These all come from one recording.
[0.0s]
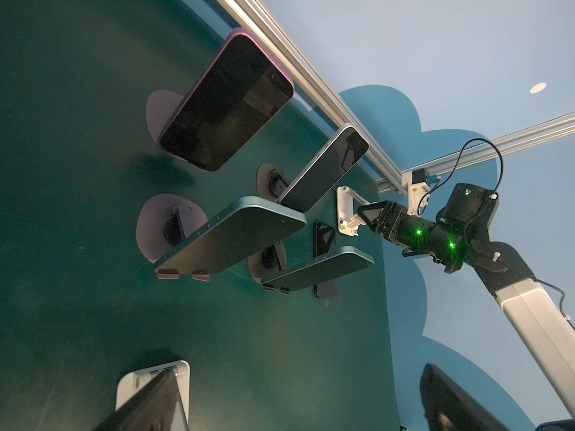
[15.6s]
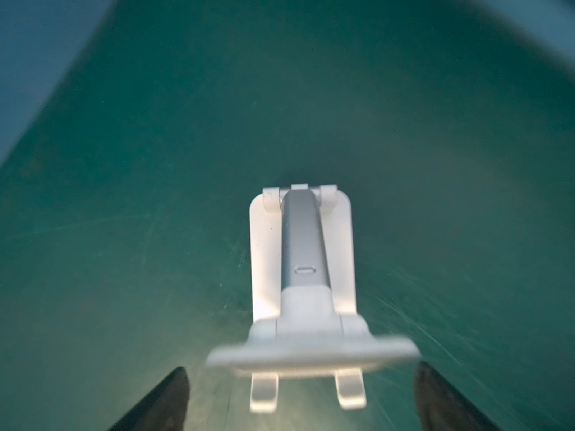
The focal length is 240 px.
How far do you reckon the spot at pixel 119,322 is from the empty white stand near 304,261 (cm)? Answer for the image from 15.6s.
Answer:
I'd say 14.1 centimeters.
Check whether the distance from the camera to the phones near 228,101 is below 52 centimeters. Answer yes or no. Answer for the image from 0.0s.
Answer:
yes
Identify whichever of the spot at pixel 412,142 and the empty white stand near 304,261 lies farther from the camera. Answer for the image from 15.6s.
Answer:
The spot at pixel 412,142 sits farther back.
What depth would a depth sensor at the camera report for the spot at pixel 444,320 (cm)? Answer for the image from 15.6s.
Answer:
Approximately 15.5 centimeters.
